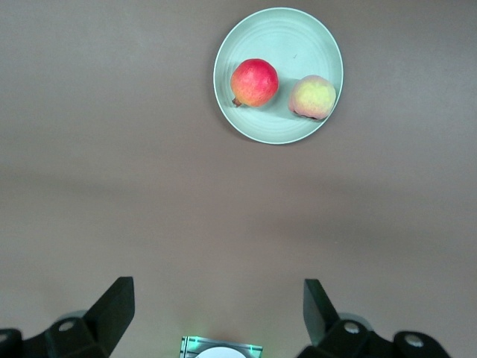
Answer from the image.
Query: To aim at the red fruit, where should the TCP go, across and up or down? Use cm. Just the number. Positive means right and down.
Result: (3.6, -18.0)
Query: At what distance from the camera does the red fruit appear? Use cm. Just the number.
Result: 45.5
